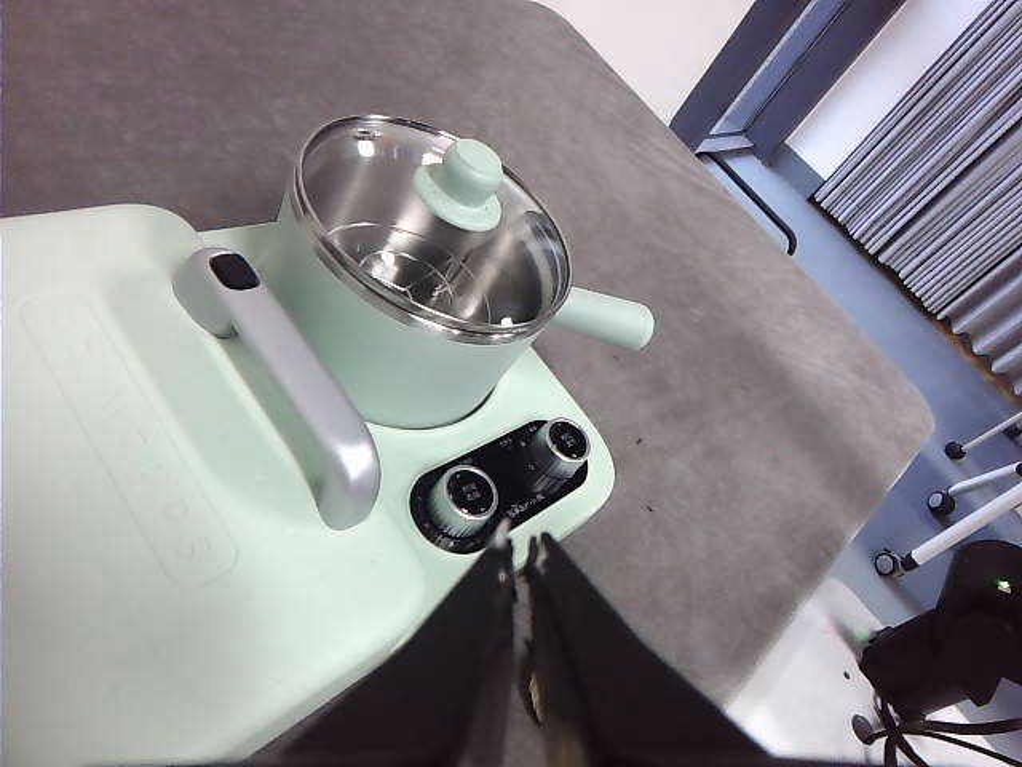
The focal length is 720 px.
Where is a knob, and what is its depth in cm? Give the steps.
Pixel: (463, 496)
Opposite edges: (441, 530), (483, 471)
Span in the image = sqrt((483 - 441)**2 + (530 - 471)**2) = 72 px
Actual span ~ 3.8 cm
Distance = focal length * actual span / span in the image = 720 * 3.8 / 72 = 38.0 cm
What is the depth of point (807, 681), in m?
0.517
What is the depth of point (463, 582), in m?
0.102
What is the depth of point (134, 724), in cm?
24.2
